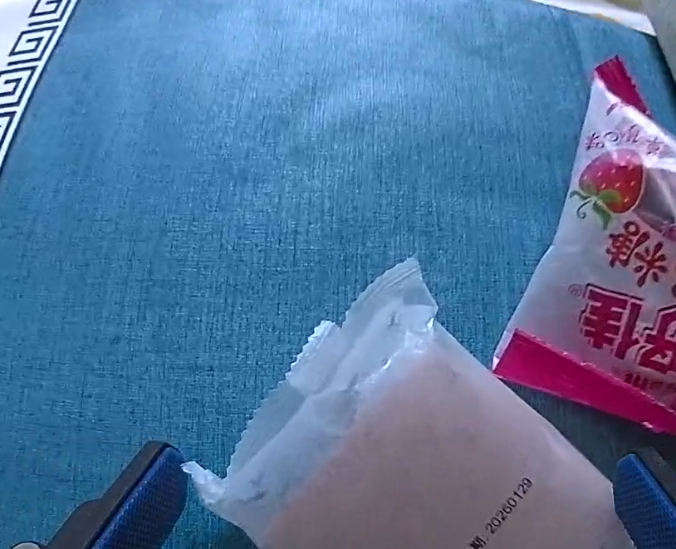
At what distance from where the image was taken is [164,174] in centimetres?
16.7

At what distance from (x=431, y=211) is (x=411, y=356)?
0.067 meters

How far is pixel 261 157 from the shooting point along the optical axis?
0.564 ft

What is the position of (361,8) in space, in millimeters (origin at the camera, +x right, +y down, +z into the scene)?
(7, -117, 204)

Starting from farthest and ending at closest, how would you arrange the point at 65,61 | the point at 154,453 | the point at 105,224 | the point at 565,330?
1. the point at 65,61
2. the point at 105,224
3. the point at 565,330
4. the point at 154,453

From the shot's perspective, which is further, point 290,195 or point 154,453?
point 290,195

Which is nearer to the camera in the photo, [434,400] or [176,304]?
[434,400]

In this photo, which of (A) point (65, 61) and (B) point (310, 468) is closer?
(B) point (310, 468)

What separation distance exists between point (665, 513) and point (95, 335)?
6.17 inches

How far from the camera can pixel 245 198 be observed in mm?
165

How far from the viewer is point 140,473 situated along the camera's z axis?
97mm

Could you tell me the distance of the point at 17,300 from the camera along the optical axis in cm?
14.7

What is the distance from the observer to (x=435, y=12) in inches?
8.14

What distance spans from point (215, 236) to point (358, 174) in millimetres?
52

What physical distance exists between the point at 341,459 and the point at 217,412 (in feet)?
0.156

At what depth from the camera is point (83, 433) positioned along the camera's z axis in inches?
5.25

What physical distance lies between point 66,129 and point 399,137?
5.03 inches

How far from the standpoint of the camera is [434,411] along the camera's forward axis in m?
0.110

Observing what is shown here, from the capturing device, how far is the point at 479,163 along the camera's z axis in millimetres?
176

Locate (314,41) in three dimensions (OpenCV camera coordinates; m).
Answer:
(-0.012, -0.095, 0.195)

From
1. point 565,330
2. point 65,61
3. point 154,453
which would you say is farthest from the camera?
point 65,61

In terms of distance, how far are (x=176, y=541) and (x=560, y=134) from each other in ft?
0.641

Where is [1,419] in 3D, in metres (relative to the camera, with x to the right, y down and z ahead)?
(-0.109, 0.043, 0.132)
